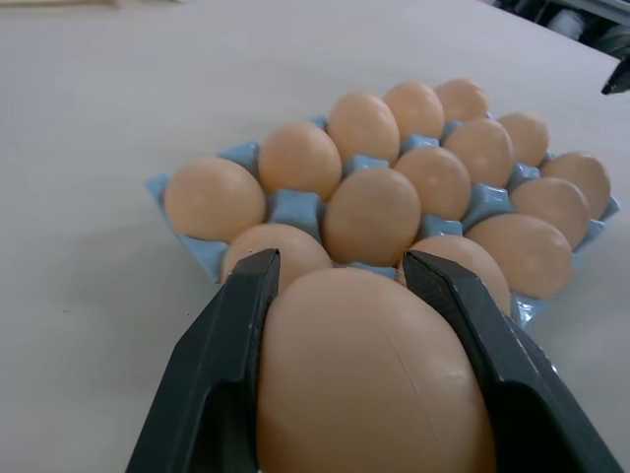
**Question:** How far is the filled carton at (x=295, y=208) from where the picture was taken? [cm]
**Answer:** 16.9

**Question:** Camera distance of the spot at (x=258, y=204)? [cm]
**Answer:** 16.2

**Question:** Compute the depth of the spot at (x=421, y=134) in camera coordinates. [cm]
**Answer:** 21.7

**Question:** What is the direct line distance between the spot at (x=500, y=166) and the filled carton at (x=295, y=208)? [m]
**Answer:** 0.116

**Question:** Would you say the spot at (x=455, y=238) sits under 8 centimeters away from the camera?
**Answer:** No

